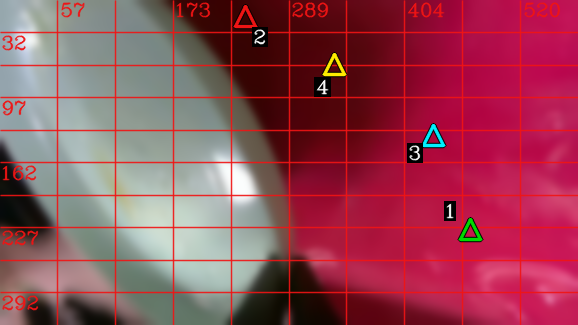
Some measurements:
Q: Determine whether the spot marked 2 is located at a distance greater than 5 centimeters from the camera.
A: Yes
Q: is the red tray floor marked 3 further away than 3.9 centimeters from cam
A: Yes
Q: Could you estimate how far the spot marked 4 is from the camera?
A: 9.8 centimeters
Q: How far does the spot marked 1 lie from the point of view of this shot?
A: 9.9 centimeters
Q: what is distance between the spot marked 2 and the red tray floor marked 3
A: 7.8 centimeters
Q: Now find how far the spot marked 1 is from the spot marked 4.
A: 7.3 centimeters
